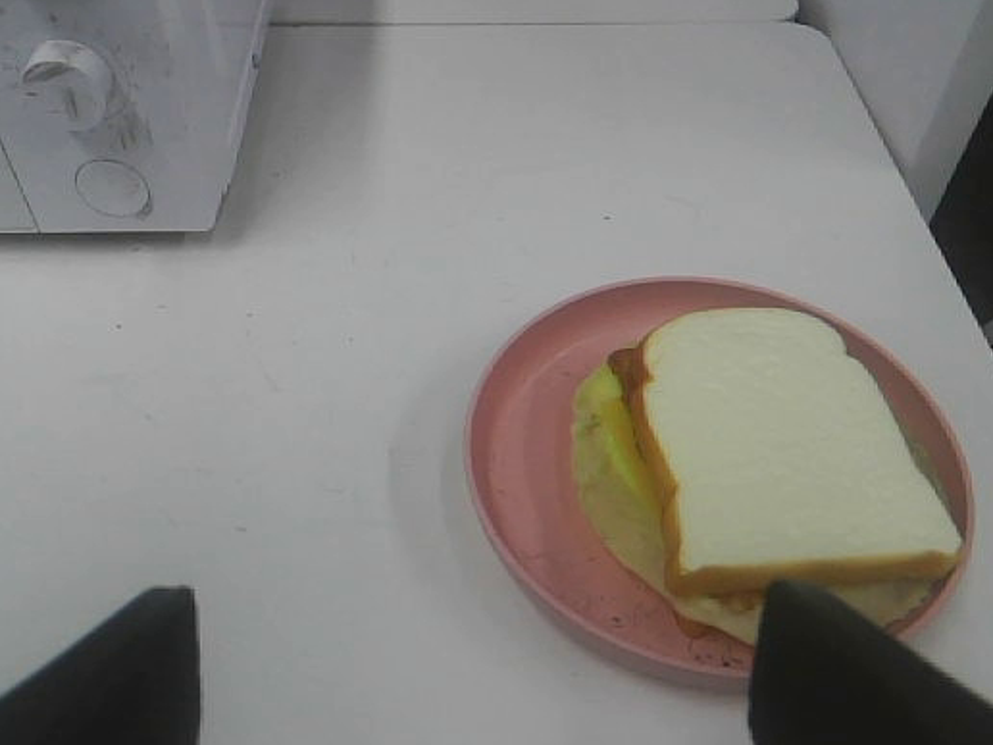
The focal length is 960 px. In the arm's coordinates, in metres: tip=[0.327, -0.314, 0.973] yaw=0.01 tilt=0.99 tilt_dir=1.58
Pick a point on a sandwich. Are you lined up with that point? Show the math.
Sandwich: at (786, 462)
Going straight down, the gripper lands: below the image
Offset right in the image ≈ 0.129 m
Offset up in the image ≈ 0.155 m
Image right, in the arm's axes = (cos(yaw), sin(yaw)) = (cos(0.01), sin(0.01)) = (1.000, 0.010)
Image up, in the arm's axes = (-sin(yaw), cos(yaw)) = (-0.010, 1.000)
Move = offset right * image right + offset up * image up = 0.129 * (1.000, 0.010) + 0.155 * (-0.010, 1.000) = (0.127, 0.156) m
Target = tip + move = (0.327, -0.314) + (0.127, 0.156) = (0.454, -0.158) m
Distance to move = sqrt(0.127^2 + 0.156^2) = 0.201 m
Lined up (within 0.02 m)? 0.201 >= 0.02, so no
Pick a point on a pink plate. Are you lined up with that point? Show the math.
Pink plate: at (516, 470)
Going straight down, the gripper lands: below the image
Offset right in the image ≈ 0.028 m
Offset up in the image ≈ 0.181 m
Image right, in the arm's axes = (cos(yaw), sin(yaw)) = (cos(0.01), sin(0.01)) = (1.000, 0.010)
Image up, in the arm's axes = (-sin(yaw), cos(yaw)) = (-0.010, 1.000)
Move = offset right * image right + offset up * image up = 0.028 * (1.000, 0.010) + 0.181 * (-0.010, 1.000) = (0.026, 0.181) m
Target = tip + move = (0.327, -0.314) + (0.026, 0.181) = (0.353, -0.133) m
Distance to move = sqrt(0.026^2 + 0.181^2) = 0.183 m
Lined up (within 0.02 m)? 0.183 >= 0.02, so no
